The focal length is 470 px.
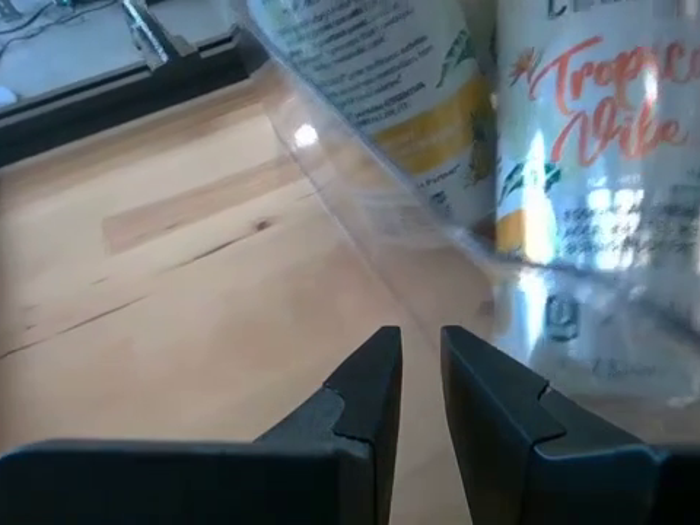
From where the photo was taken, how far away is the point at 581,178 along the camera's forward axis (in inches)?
4.37

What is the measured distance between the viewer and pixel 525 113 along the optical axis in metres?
0.122

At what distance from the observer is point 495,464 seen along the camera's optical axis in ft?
0.226

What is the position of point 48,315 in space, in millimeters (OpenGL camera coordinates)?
(-117, -21, -191)

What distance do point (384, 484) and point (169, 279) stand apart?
0.148 meters

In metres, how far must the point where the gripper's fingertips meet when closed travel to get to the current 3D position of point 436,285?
0.067

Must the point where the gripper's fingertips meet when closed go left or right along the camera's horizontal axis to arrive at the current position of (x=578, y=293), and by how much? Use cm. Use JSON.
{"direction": "right", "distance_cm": 3.6}

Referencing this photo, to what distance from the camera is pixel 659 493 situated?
34 millimetres

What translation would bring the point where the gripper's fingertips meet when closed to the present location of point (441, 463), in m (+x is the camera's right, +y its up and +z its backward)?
(0.009, -0.039, -0.028)

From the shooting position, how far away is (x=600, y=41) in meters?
0.110

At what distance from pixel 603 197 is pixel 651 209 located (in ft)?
0.035

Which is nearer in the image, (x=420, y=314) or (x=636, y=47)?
(x=636, y=47)

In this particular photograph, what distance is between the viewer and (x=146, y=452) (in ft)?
0.117

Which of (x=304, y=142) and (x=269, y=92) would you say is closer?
(x=304, y=142)

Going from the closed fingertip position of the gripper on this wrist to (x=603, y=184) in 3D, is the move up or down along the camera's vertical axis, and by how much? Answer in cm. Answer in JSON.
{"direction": "up", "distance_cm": 3.9}

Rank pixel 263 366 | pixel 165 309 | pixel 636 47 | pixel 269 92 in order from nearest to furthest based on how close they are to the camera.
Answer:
pixel 636 47 → pixel 263 366 → pixel 165 309 → pixel 269 92

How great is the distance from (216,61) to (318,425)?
25.7 cm

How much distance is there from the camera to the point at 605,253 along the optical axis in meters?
0.107

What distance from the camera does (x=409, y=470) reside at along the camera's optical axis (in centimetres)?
13.6

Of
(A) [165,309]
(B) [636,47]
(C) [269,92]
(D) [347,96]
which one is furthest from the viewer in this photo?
(C) [269,92]

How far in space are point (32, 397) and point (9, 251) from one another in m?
0.080

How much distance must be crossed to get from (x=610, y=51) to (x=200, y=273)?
158mm

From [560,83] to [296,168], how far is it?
0.437 ft

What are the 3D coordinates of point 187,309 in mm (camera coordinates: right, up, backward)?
(-61, -18, -183)

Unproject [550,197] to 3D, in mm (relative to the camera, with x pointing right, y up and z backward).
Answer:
(50, 16, -115)

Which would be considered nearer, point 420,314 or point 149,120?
point 420,314

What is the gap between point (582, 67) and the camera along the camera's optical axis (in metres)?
0.112
